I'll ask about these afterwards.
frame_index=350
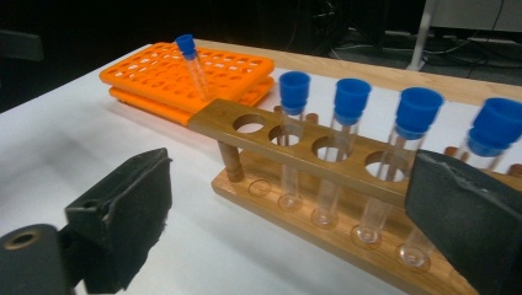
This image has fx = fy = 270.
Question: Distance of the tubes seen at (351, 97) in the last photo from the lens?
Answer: Approximately 12.1 cm.

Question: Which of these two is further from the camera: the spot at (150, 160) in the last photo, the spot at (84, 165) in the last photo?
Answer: The spot at (84, 165) in the last photo is farther.

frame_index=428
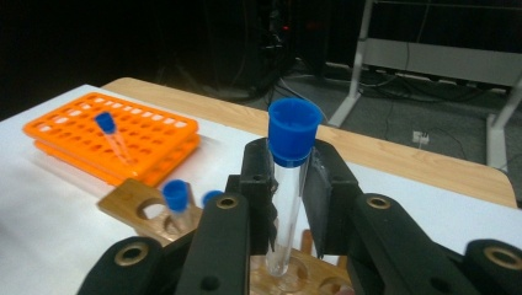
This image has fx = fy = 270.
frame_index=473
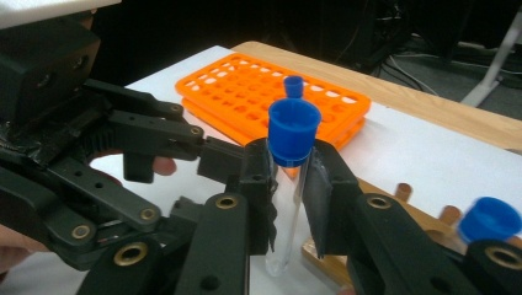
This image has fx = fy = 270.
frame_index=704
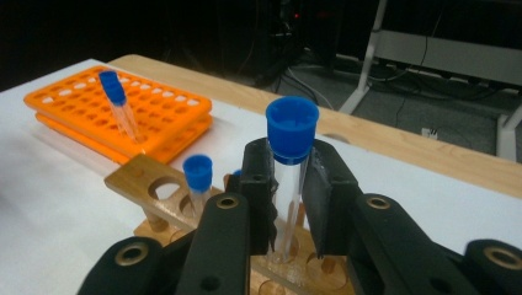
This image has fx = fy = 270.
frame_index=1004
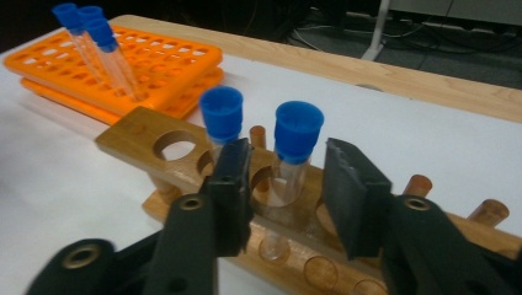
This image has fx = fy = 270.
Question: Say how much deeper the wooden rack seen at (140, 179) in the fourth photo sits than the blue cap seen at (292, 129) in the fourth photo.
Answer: The wooden rack seen at (140, 179) in the fourth photo is 12.4 cm farther back.

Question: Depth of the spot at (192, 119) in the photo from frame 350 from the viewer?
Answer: 19.6 cm.

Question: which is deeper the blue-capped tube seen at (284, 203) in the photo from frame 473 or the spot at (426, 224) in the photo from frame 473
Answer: The farther one is the spot at (426, 224) in the photo from frame 473.

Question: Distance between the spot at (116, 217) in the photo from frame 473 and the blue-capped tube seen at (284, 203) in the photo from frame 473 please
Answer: It comes to 6.4 cm.

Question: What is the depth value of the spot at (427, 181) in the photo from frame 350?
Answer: The spot at (427, 181) in the photo from frame 350 sits about 8.0 cm away.

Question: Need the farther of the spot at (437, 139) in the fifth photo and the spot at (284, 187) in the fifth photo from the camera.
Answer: The farther one is the spot at (437, 139) in the fifth photo.

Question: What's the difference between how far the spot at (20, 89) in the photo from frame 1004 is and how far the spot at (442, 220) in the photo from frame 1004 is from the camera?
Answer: The spot at (20, 89) in the photo from frame 1004 sits 29.8 cm further back.

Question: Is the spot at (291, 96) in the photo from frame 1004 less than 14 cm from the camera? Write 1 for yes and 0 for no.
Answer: 0

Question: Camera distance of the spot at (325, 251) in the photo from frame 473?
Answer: That's 8.0 cm.

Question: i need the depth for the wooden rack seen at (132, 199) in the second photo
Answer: The wooden rack seen at (132, 199) in the second photo sits about 22.0 cm away.

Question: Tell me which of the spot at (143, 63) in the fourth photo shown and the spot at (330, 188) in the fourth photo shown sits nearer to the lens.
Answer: I'd say the spot at (330, 188) in the fourth photo shown.

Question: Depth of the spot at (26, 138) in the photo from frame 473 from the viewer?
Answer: 11.3 cm from the camera.

